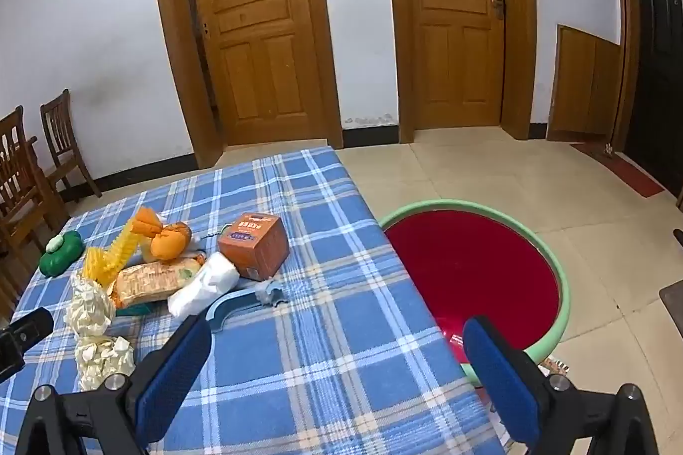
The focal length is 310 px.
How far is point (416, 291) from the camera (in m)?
0.249
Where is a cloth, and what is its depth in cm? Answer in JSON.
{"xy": [330, 408], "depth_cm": 17.6}
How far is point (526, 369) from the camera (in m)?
0.068
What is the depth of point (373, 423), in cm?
16.4
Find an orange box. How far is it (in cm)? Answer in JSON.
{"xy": [255, 242], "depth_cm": 25.5}
